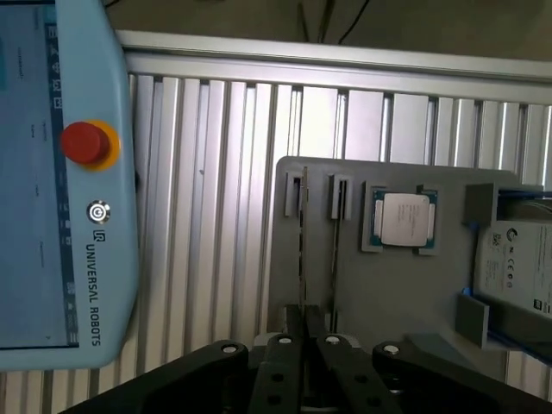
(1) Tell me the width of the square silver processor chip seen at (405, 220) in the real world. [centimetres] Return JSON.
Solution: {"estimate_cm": 3.9}
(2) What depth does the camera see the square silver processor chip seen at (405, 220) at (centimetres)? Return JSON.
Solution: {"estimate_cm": 27.3}
